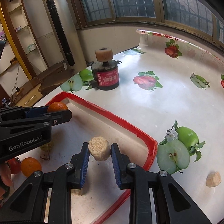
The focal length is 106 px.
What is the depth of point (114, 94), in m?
0.222
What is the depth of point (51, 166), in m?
0.146
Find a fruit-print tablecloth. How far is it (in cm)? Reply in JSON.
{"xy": [157, 107], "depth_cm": 17.9}
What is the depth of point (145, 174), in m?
0.063
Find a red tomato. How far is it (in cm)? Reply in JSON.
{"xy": [15, 165], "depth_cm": 13.2}
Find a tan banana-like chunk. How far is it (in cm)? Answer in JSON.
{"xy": [99, 151], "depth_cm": 10.9}
